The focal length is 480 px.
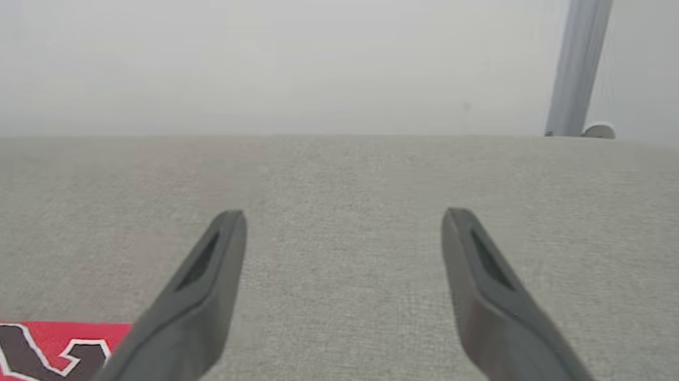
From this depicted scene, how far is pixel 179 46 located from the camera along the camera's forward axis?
0.61 metres

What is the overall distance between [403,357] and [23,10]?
640 millimetres

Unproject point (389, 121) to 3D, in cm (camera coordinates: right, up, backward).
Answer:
(6.8, 9.3, -64.9)

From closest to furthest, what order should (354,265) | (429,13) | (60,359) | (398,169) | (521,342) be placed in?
(521,342) → (60,359) → (354,265) → (398,169) → (429,13)

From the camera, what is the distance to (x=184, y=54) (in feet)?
2.03

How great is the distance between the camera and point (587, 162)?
0.42 metres

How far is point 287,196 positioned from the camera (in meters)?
0.38

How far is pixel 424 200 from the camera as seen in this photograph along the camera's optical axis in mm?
370

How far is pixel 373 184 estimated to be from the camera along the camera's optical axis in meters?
0.39

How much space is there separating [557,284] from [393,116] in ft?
1.27

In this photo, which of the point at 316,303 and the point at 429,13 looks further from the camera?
the point at 429,13

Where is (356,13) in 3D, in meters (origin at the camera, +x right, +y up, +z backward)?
(0.021, 0.214, -0.576)

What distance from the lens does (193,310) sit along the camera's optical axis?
0.08m

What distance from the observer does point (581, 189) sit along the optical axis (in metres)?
0.38

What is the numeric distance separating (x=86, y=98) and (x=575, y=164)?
61.7 centimetres

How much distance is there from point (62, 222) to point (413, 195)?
27.2 centimetres

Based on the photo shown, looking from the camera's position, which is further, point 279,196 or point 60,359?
point 279,196

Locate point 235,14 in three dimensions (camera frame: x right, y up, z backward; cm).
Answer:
(-12.7, 21.7, -58.7)

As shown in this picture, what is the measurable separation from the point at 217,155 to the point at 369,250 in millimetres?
197

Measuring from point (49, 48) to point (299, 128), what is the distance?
0.35 m

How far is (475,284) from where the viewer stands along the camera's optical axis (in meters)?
0.09

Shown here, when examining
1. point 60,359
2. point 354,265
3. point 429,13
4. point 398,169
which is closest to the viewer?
point 60,359

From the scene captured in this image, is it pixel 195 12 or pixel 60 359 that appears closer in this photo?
pixel 60 359
